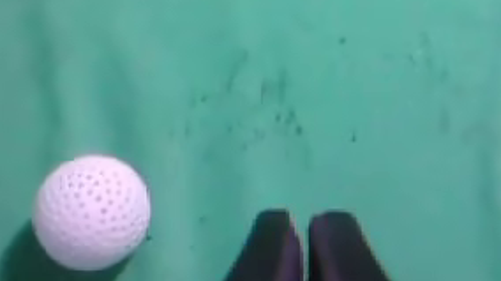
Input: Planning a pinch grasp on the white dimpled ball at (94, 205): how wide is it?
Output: Around 3.8 cm.
